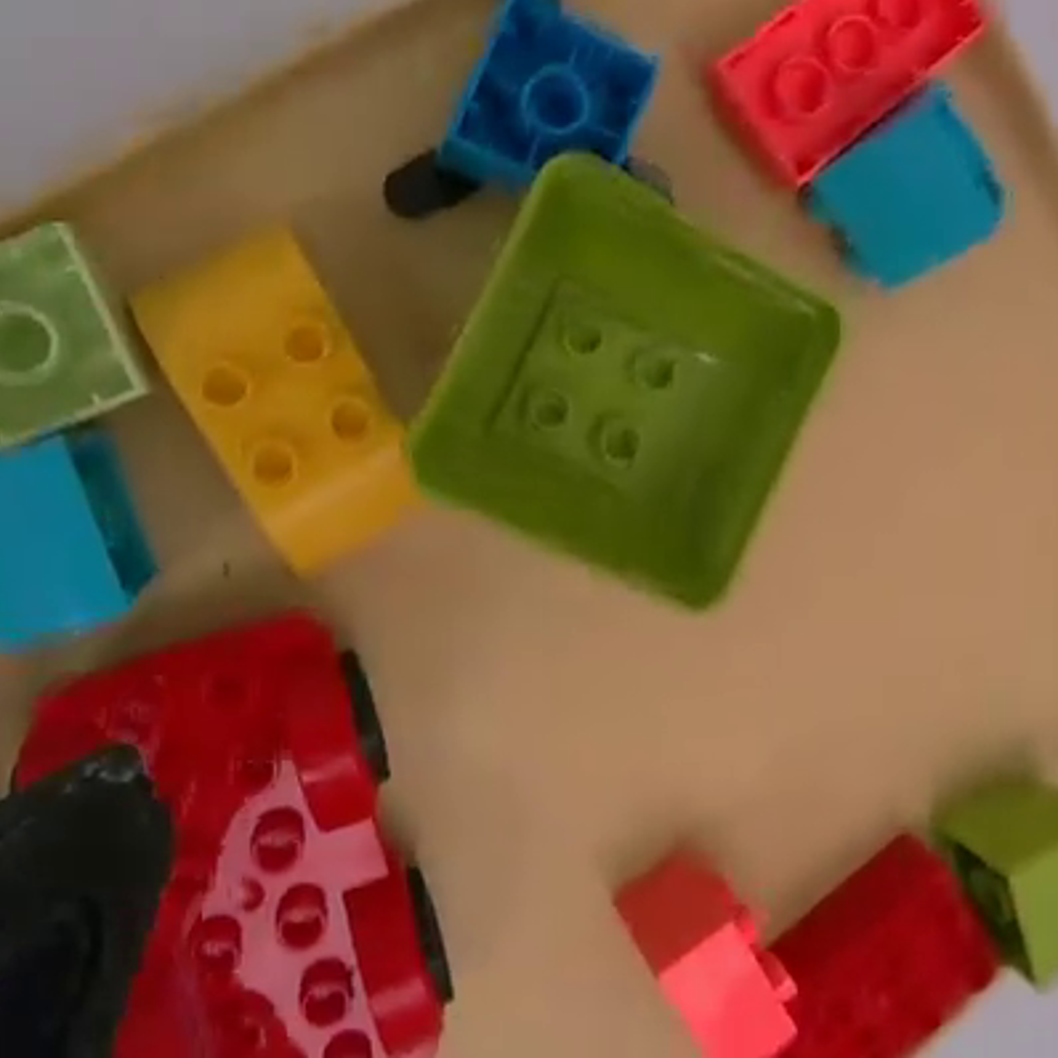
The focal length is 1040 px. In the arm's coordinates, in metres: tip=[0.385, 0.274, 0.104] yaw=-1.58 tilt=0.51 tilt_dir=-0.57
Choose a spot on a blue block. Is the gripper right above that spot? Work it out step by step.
Blue block: at (33, 527)
Where the gripper would land: (472, 574)
Gap right in the image ≈ -0.078 m
Gap up in the image ≈ 0.016 m
Image right, in the arm's axes = (cos(yaw), sin(yaw)) = (cos(-1.58), sin(-1.58)) = (-0.009, -1.000)
Image up, in the arm's axes = (-sin(yaw), cos(yaw)) = (1.000, -0.009)
Move = gap right · image right + gap up · image up = -0.078 · (-0.009, -1.000) + 0.016 · (1.000, -0.009) = (0.017, 0.078) m
Target = tip + move = (0.385, 0.274) + (0.017, 0.078) = (0.402, 0.352) m
Length of the move = √(0.017² + 0.078²) = 0.080 m
Lined up (within 0.02 m)? 0.080 ≥ 0.02, so no
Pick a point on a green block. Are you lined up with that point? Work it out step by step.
Green block: at (9, 333)
Where the gripper would land: (472, 574)
Gap right in the image ≈ -0.083 m
Gap up in the image ≈ 0.049 m
Image right, in the arm's axes = (cos(yaw), sin(yaw)) = (cos(-1.58), sin(-1.58)) = (-0.009, -1.000)
Image up, in the arm's axes = (-sin(yaw), cos(yaw)) = (1.000, -0.009)
Move = gap right · image right + gap up · image up = -0.083 · (-0.009, -1.000) + 0.049 · (1.000, -0.009) = (0.050, 0.083) m
Target = tip + move = (0.385, 0.274) + (0.050, 0.083) = (0.435, 0.357) m
Length of the move = √(0.050² + 0.083²) = 0.097 m
Lined up (within 0.02 m)? 0.097 ≥ 0.02, so no
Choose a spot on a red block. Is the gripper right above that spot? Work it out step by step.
Red block: at (825, 73)
Where the gripper would land: (472, 574)
Gap right in the image ≈ 0.077 m
Gap up in the image ≈ 0.111 m
Image right, in the arm's axes = (cos(yaw), sin(yaw)) = (cos(-1.58), sin(-1.58)) = (-0.009, -1.000)
Image up, in the arm's axes = (-sin(yaw), cos(yaw)) = (1.000, -0.009)
Move = gap right · image right + gap up · image up = 0.077 · (-0.009, -1.000) + 0.111 · (1.000, -0.009) = (0.110, -0.078) m
Target = tip + move = (0.385, 0.274) + (0.110, -0.078) = (0.495, 0.196) m
Length of the move = √(0.110² + (-0.078)²) = 0.135 m
Lined up (within 0.02 m)? 0.135 ≥ 0.02, so no
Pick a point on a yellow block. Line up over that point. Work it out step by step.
Yellow block: at (251, 346)
Where the gripper would land: (472, 574)
Gap right in the image ≈ -0.042 m
Gap up in the image ≈ 0.048 m
Image right, in the arm's axes = (cos(yaw), sin(yaw)) = (cos(-1.58), sin(-1.58)) = (-0.009, -1.000)
Image up, in the arm's axes = (-sin(yaw), cos(yaw)) = (1.000, -0.009)
Move = gap right · image right + gap up · image up = -0.042 · (-0.009, -1.000) + 0.048 · (1.000, -0.009) = (0.048, 0.042) m
Target = tip + move = (0.385, 0.274) + (0.048, 0.042) = (0.433, 0.316) m
Length of the move = √(0.048² + 0.042²) = 0.064 m
Lined up before moving (within 0.02 m)? 0.064 ≥ 0.02, so no
